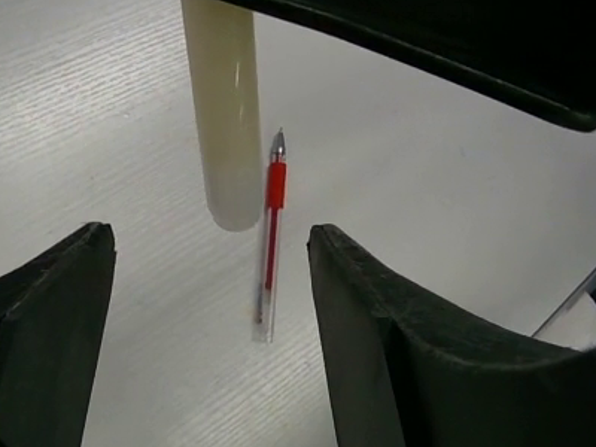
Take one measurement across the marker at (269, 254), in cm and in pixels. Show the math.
Real size ≈ 13.3 cm
Edges: (263, 340), (280, 130)
Size in the image = sqrt((280 - 263)^2 + (340 - 130)^2) = 211 px
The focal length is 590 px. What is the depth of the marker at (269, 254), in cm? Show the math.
Depth = focal length * real size / size in the image = 590 * 13.3 / 211 = 37.2 cm
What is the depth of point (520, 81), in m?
0.101
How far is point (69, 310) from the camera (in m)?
0.113
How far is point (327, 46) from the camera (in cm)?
41.7
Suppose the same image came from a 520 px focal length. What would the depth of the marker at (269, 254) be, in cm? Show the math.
Depth = focal length * real size / size in the image = 520 * 13.3 / 211 = 32.8 cm
